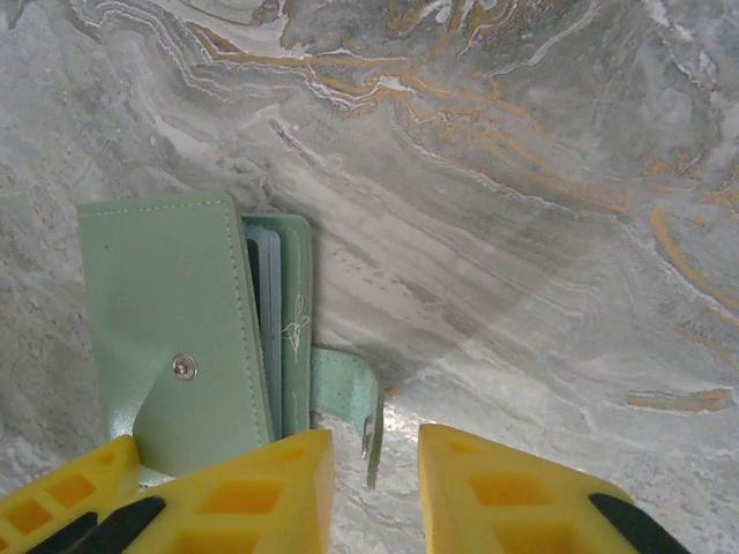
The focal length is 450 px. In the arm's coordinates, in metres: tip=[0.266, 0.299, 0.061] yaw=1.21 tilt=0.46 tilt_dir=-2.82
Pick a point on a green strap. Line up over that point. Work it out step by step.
Green strap: at (344, 386)
Going straight down, the gripper lands at: (420, 380)
Error right in the picture ≈ -0.025 m
Error up in the picture ≈ -0.003 m
Picture right, in the arm's axes = (cos(yaw), sin(yaw)) = (cos(1.21), sin(1.21)) = (0.353, 0.936)
Picture up, in the arm's axes = (-sin(yaw), cos(yaw)) = (-0.936, 0.353)
Move = error right * picture right + error up * picture up = -0.025 * (0.353, 0.936) + (-0.003) * (-0.936, 0.353) = (-0.006, -0.024) m
Target = tip + move = (0.266, 0.299) + (-0.006, -0.024) = (0.260, 0.275) m
Length of the move = sqrt((-0.006)^2 + (-0.024)^2) = 0.025 m
Lined up before moving (within 0.02 m)? 0.025 >= 0.02, so no
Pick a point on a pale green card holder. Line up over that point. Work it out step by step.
Pale green card holder: at (168, 274)
Going straight down, the gripper lands at: (420, 380)
Error right in the picture ≈ -0.074 m
Error up in the picture ≈ 0.034 m
Picture right, in the arm's axes = (cos(yaw), sin(yaw)) = (cos(1.21), sin(1.21)) = (0.353, 0.936)
Picture up, in the arm's axes = (-sin(yaw), cos(yaw)) = (-0.936, 0.353)
Move = error right * picture right + error up * picture up = -0.074 * (0.353, 0.936) + 0.034 * (-0.936, 0.353) = (-0.058, -0.057) m
Target = tip + move = (0.266, 0.299) + (-0.058, -0.057) = (0.208, 0.242) m
Length of the move = sqrt((-0.058)^2 + (-0.057)^2) = 0.081 m
Lined up before moving (within 0.02 m)? 0.081 >= 0.02, so no
